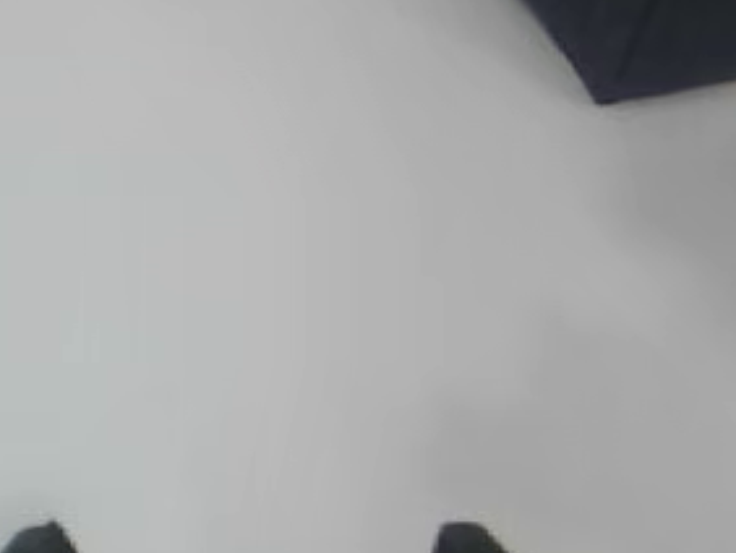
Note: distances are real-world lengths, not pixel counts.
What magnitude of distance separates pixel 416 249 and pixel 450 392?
0.156ft

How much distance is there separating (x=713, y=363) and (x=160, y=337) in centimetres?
15.4

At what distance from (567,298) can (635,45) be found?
0.265ft

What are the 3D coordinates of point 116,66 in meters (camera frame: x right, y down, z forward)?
(-0.080, -0.067, 0.403)

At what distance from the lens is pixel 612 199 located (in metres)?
0.399

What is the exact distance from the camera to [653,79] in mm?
407

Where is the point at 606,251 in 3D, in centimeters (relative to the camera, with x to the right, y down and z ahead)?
(7.0, -0.7, 38.8)

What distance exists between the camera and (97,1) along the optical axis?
417mm

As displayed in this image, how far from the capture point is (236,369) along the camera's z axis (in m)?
0.350

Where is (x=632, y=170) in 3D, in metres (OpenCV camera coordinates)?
(0.080, -0.032, 0.406)

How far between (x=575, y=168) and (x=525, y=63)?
0.044 m

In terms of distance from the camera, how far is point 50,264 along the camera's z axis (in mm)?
360

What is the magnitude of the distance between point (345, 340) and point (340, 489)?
0.045m

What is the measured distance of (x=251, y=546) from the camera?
32.4cm

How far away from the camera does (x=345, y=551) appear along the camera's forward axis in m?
0.327

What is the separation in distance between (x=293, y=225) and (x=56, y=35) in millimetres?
105

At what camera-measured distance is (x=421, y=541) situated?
1.086 feet

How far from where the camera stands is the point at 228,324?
357 millimetres
